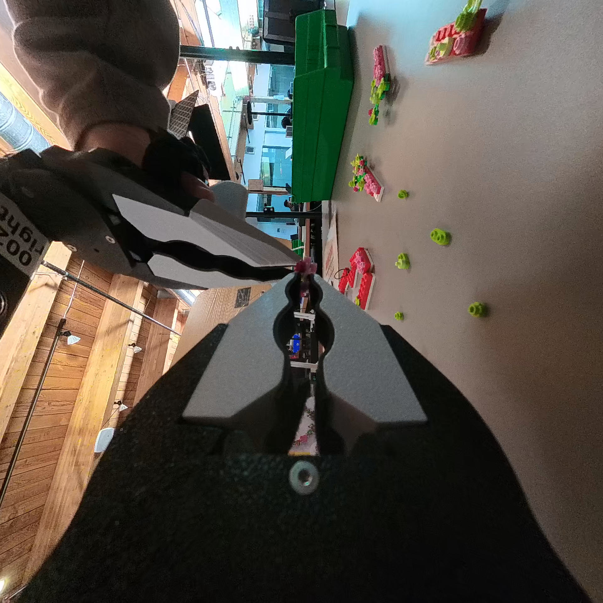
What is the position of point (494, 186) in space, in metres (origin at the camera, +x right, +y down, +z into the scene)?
(0.092, -0.055, 0.120)

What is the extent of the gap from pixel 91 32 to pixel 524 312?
0.273 m

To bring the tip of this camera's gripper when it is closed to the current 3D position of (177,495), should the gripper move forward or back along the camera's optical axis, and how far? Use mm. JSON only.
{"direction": "back", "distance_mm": 105}

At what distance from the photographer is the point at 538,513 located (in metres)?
0.095

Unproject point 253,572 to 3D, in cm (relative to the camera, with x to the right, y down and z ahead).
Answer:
(-0.7, 4.2, 3.9)

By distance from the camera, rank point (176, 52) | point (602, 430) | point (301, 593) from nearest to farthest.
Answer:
point (301, 593) < point (602, 430) < point (176, 52)

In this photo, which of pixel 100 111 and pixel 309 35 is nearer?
pixel 100 111

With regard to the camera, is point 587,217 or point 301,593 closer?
point 301,593

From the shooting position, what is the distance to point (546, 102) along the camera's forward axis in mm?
97

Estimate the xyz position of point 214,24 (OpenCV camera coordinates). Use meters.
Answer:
(-1.669, -5.347, 4.880)

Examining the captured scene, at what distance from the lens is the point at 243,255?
14.2 cm

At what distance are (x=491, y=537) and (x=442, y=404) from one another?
0.094 feet

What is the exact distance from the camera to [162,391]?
2.77 inches

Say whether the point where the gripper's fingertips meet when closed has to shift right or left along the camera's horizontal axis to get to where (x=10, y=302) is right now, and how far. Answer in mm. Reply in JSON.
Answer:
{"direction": "left", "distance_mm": 155}

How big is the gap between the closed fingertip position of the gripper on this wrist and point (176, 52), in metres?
0.196

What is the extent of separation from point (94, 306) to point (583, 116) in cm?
425.4

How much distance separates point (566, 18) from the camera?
90 mm

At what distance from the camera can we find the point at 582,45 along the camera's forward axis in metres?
0.085

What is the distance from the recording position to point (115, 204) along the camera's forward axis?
13.5 cm

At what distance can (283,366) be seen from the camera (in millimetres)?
78

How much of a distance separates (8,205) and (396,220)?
0.268 metres

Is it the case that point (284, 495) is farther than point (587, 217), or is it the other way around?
point (587, 217)

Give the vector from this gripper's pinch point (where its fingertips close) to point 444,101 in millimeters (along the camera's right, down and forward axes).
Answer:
(92, -114, 11)

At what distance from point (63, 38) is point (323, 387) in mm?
236

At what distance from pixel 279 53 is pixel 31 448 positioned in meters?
3.998

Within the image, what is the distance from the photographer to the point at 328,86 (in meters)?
0.426

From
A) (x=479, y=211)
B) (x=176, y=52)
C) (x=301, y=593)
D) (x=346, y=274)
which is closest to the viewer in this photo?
(x=301, y=593)
